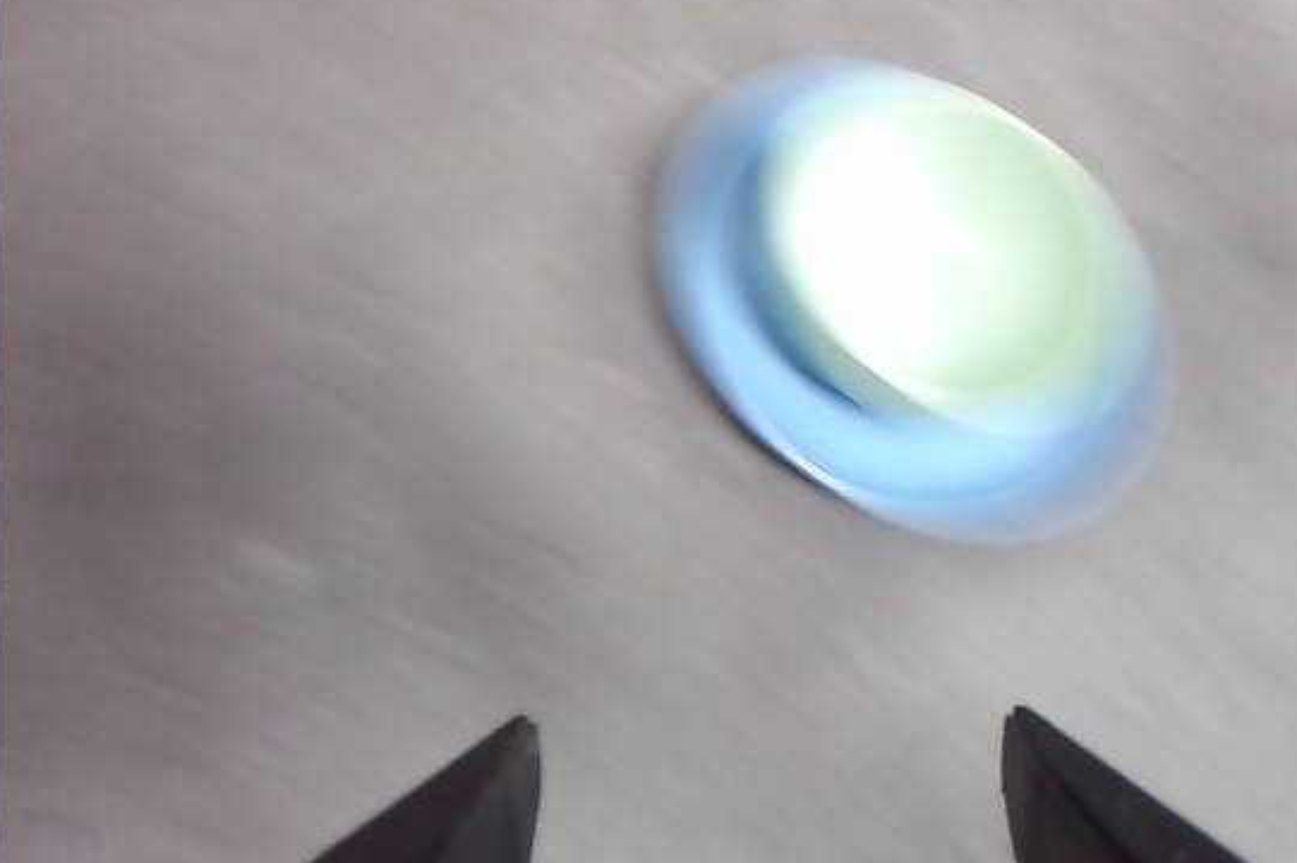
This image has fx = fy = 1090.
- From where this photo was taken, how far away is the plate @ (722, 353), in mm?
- The depth is 388 millimeters.
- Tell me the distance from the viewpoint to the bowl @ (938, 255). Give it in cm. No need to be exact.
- It's about 45 centimeters away.
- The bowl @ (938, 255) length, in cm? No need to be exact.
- I make the bowl @ (938, 255) about 23 centimeters.
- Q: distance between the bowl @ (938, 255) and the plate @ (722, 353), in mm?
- Roughly 119 millimeters.
